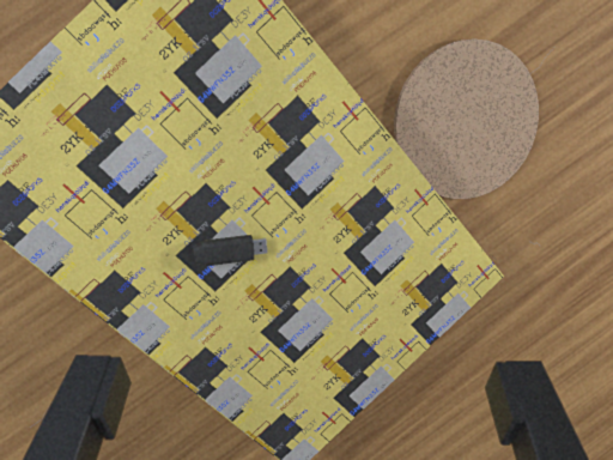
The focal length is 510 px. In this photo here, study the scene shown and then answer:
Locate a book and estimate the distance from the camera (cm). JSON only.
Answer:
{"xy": [220, 158], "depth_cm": 24.6}

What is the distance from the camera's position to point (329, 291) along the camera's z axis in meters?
0.276

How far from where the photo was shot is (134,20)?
8.78 inches

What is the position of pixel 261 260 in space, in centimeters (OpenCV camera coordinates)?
(-2.3, 1.6, 26.3)

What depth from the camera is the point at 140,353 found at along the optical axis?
0.298 metres

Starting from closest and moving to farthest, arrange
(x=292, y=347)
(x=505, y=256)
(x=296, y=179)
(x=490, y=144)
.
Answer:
(x=296, y=179) → (x=292, y=347) → (x=490, y=144) → (x=505, y=256)

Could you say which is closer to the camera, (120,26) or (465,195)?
(120,26)

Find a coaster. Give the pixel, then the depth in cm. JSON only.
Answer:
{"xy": [467, 117], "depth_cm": 30.3}

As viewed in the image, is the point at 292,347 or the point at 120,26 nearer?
the point at 120,26

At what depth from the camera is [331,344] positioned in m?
0.284

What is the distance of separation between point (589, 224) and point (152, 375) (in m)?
0.301

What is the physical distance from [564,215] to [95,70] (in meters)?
0.296

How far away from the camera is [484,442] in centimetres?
37.3

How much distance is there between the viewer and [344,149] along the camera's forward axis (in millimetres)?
258

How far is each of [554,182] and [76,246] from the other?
0.947 ft

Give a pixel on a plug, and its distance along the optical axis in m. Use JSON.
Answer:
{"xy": [229, 249], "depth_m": 0.250}

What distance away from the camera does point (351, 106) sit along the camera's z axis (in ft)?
0.832

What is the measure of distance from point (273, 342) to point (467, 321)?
144 millimetres

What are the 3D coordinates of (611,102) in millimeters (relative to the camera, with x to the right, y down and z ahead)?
(196, -82, 327)

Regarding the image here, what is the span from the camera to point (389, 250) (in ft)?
0.912
